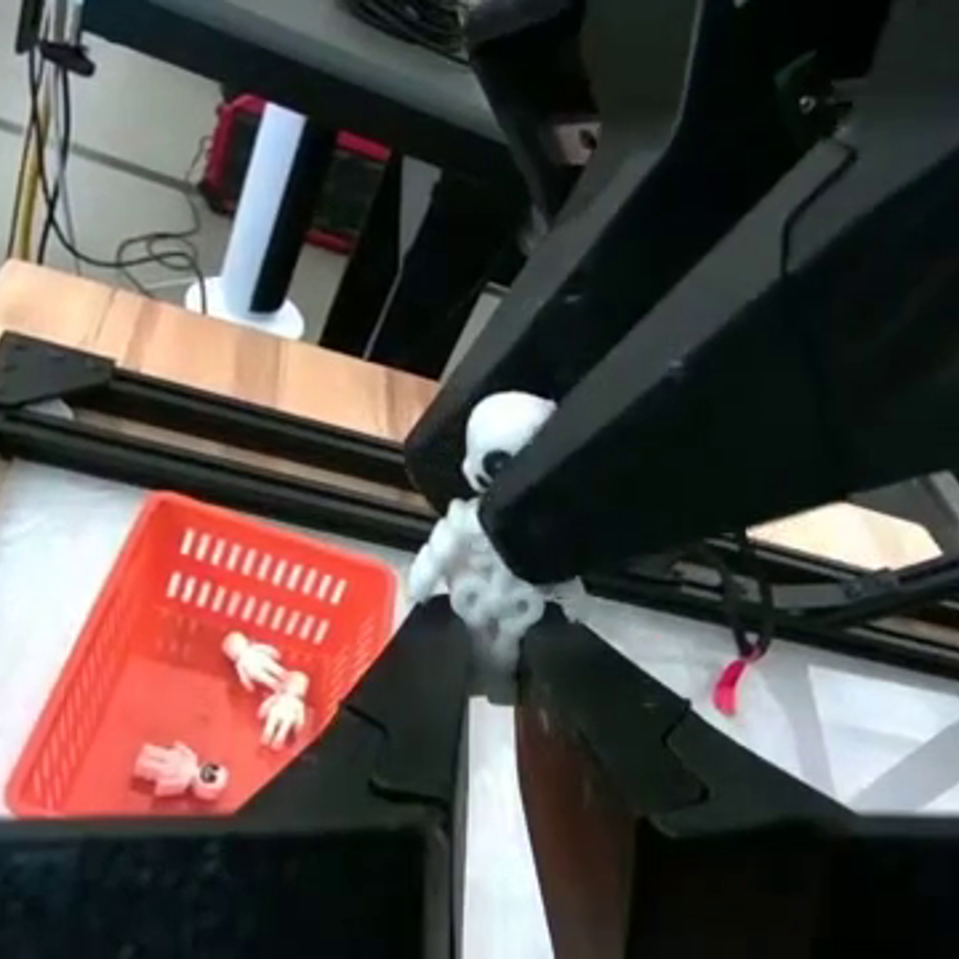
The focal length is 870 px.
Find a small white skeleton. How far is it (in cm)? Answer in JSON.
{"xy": [166, 763], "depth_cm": 32.5}
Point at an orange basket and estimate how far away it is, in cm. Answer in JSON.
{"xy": [219, 574], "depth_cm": 38.3}
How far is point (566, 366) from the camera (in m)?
0.11
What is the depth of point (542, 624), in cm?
9.6
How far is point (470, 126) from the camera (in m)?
0.69
